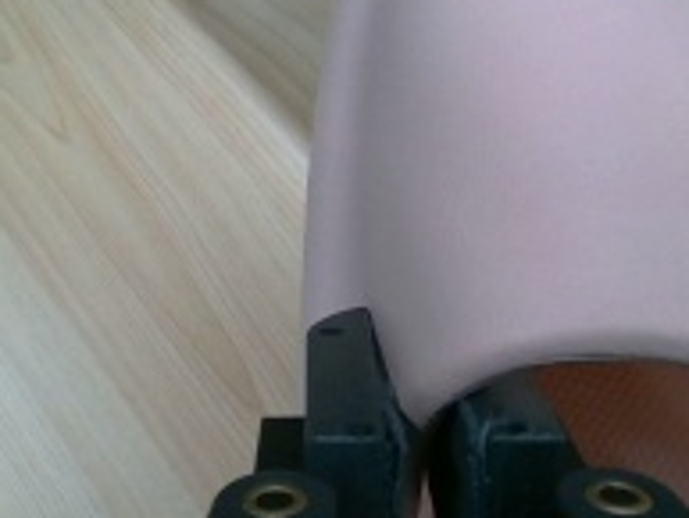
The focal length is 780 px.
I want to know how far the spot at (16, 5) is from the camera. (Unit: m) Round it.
About 0.36 meters.
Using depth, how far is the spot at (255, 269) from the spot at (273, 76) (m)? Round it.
About 0.09 meters.
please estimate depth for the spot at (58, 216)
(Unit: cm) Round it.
About 32 centimeters.
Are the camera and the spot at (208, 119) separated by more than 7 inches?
Yes.
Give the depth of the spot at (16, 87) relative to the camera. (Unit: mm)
About 341 millimeters.
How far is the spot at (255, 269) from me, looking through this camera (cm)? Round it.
About 31 centimeters.
